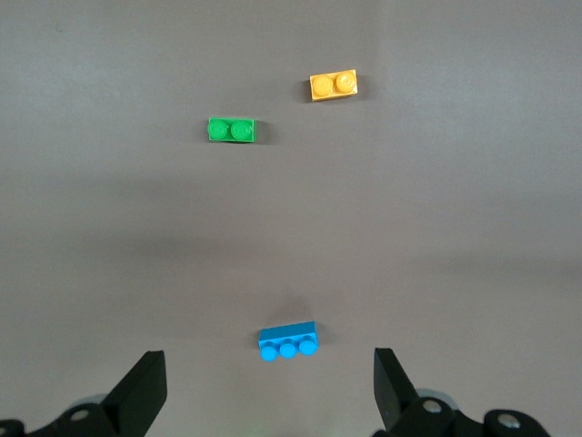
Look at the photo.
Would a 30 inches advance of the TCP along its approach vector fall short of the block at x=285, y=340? No
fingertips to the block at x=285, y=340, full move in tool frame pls Left 0.1 inches; down 6.7 inches; forward 16.0 inches
